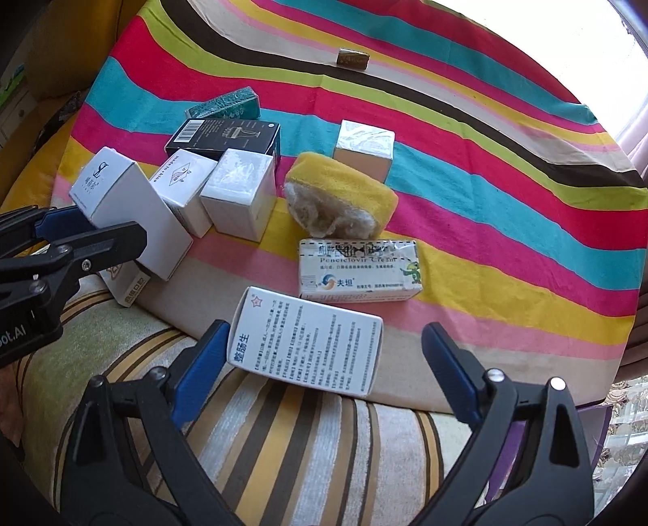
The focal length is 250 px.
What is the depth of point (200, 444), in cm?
7.3
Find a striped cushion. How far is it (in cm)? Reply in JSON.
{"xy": [284, 445], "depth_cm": 8.5}
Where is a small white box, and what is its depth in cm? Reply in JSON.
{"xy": [239, 194], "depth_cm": 12.7}
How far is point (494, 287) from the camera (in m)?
0.173
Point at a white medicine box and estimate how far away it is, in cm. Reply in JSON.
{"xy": [308, 344], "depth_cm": 10.3}
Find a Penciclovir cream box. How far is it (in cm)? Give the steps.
Pixel: (361, 269)
Endpoints: (298, 271), (420, 271)
Apparent size = 420 − 298 = 122 px
Physical size ≈ 7.2 cm
Depth = focal length × physical size ÷ apparent size = 250 × 7.2 ÷ 122 = 14.8 cm
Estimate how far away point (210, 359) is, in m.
0.085
